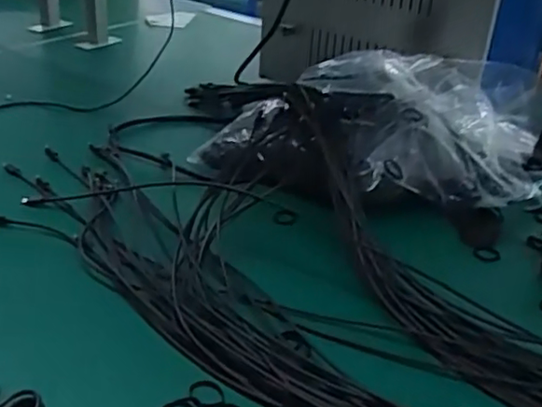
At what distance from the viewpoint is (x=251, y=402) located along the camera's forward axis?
47.2cm

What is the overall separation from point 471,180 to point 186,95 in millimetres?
482

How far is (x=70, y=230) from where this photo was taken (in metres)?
0.65

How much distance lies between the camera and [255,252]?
66.5cm

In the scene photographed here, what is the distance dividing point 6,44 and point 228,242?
0.80m

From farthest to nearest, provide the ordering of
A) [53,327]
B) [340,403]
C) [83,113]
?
[83,113]
[53,327]
[340,403]

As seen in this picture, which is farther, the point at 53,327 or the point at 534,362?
the point at 53,327

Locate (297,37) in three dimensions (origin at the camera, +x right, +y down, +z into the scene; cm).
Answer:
(4.1, -26.1, 99.2)

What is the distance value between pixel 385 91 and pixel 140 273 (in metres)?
0.40

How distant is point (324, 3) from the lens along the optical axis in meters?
0.95

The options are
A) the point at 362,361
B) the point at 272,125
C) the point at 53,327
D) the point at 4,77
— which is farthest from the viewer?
the point at 4,77

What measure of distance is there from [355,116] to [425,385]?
37.2cm

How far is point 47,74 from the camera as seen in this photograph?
113.4 cm

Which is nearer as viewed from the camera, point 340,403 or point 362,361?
point 340,403

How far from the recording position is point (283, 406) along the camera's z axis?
1.525 ft

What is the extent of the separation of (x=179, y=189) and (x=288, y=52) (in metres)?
0.42

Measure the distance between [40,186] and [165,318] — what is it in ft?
0.98

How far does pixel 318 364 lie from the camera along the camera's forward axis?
1.653 ft

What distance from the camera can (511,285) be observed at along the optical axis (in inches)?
25.31

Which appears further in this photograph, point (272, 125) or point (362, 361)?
point (272, 125)

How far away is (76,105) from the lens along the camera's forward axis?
97.2 cm

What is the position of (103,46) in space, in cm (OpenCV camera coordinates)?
(-33.6, -31.5, 124.8)

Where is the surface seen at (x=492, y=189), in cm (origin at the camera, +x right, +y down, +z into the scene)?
(27.6, -1.8, 79.4)
